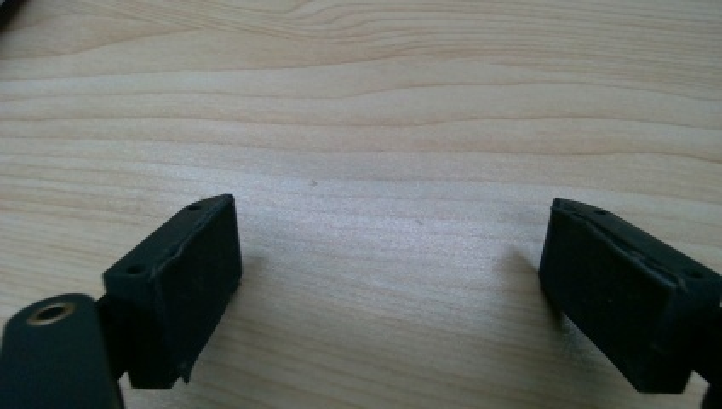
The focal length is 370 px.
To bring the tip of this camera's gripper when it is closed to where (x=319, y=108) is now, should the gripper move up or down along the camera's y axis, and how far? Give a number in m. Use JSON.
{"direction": "up", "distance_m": 0.039}

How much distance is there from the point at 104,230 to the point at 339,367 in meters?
0.077

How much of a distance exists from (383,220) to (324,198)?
19mm

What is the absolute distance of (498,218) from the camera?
108 mm

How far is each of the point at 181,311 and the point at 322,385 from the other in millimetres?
40

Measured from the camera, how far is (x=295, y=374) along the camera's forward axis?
0.293 ft

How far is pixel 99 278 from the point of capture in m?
0.099

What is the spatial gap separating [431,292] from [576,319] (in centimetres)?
3.4

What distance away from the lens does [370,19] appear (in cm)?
14.7

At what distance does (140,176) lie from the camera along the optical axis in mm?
114

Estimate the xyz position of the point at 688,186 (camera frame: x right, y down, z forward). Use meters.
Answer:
(0.101, -0.005, 0.113)

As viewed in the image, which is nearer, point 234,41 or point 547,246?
point 547,246

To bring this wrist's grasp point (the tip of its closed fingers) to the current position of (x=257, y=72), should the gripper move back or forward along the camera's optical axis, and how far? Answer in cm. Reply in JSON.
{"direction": "forward", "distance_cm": 2.1}

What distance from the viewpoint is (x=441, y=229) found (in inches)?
4.19

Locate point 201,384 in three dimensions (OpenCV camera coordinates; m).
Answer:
(-0.038, 0.043, 0.088)

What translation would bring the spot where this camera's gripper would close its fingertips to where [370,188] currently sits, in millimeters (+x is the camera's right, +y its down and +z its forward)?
(-6, -11, 0)

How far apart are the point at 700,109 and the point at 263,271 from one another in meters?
0.155

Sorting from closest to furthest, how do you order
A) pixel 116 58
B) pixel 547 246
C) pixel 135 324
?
1. pixel 135 324
2. pixel 547 246
3. pixel 116 58

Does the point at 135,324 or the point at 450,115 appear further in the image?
the point at 450,115

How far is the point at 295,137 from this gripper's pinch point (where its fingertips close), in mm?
42

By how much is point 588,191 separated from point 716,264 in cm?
3.7

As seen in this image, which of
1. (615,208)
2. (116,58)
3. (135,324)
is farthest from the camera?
(116,58)

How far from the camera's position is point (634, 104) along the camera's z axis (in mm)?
128

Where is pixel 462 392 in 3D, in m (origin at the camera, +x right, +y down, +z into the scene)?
(0.024, 0.045, 0.087)

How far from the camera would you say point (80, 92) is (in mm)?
129

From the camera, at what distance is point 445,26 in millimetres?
145

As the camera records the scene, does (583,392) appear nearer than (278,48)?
Yes
